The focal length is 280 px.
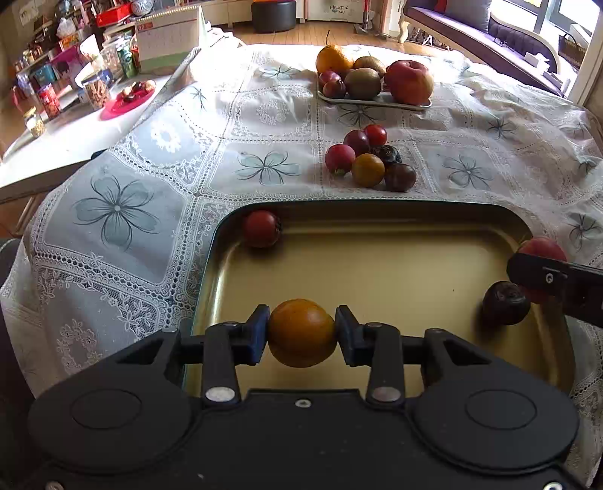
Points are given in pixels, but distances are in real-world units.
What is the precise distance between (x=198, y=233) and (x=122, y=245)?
7.6 centimetres

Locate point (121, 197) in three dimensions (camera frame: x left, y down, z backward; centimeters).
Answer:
(16.4, -4.3, -20.9)

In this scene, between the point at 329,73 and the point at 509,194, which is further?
the point at 329,73

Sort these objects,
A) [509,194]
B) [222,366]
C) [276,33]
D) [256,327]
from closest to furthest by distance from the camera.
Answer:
1. [222,366]
2. [256,327]
3. [509,194]
4. [276,33]

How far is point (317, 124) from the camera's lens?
0.396 meters

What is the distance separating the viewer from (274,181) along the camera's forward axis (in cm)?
31.8

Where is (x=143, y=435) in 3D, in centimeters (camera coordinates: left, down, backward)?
(3.4, 3.9, -4.1)

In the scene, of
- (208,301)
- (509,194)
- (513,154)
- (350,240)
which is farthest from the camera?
(513,154)

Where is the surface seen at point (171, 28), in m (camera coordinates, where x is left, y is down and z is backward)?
(0.448, -0.724, -0.645)

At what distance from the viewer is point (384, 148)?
12.93 inches

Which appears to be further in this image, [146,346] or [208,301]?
[208,301]

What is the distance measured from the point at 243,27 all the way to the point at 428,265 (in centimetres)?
288.7

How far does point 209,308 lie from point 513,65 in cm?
157.0

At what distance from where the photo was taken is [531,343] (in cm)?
19.0

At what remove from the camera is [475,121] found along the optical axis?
0.392m

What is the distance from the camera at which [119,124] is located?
2.013 feet

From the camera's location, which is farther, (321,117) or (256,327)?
(321,117)

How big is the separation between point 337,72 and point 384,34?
89.67 inches

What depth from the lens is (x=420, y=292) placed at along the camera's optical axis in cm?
23.2

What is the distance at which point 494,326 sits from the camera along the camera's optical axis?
0.678 feet

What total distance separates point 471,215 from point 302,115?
280mm

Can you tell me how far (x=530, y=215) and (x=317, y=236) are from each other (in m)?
0.259

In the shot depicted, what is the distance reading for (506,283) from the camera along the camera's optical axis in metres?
0.205
